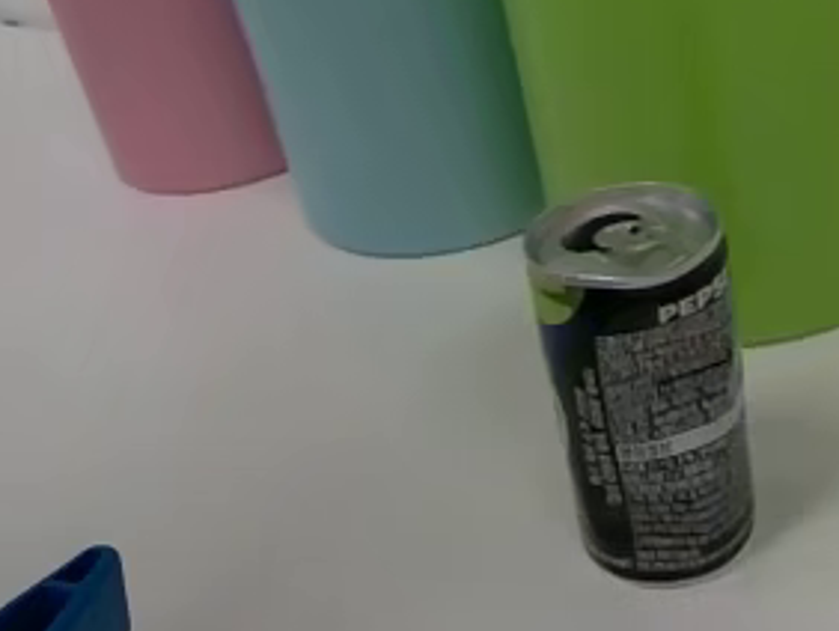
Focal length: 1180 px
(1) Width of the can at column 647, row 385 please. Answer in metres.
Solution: 0.050 m
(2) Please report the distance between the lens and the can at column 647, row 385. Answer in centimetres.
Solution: 30.0 cm
